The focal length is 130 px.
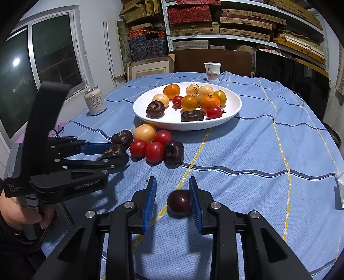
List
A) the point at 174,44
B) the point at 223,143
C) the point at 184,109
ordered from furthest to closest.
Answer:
the point at 174,44 → the point at 184,109 → the point at 223,143

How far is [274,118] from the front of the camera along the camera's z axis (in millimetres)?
241

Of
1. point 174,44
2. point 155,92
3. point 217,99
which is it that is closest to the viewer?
point 217,99

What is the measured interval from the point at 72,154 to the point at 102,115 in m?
0.269

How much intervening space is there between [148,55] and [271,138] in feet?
5.632

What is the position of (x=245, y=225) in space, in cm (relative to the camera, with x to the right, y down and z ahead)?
(4.4, 4.8, 6.1)

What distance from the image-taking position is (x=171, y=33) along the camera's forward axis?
1054mm

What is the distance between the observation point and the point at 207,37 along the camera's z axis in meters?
0.967

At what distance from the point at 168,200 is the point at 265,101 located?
1.336ft

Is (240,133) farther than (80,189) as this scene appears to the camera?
Yes

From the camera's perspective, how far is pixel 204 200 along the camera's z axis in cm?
8.4

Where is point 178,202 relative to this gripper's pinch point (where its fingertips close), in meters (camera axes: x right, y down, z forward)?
(0.004, 0.015, -0.012)

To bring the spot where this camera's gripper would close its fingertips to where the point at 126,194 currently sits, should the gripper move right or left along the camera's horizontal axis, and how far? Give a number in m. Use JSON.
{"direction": "left", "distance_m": 0.063}

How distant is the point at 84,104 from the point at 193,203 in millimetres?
1527

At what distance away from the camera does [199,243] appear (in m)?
0.104

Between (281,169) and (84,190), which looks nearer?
(84,190)

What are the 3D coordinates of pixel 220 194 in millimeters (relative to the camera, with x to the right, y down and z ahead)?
(56, 57, 145)

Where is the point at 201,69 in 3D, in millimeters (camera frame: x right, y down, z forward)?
(294, -808, 1200)

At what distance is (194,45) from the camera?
3.621 feet

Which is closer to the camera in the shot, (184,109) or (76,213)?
(76,213)

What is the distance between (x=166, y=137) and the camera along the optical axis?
20.9 cm

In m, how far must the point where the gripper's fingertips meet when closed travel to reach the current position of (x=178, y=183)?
0.042

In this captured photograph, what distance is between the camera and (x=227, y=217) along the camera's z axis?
0.064 meters

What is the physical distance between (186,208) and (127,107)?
1.165 ft

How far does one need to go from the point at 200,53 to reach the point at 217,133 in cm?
129.4

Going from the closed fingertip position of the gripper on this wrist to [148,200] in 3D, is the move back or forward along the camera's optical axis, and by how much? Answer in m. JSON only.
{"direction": "back", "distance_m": 0.045}

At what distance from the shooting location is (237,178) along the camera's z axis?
0.158m
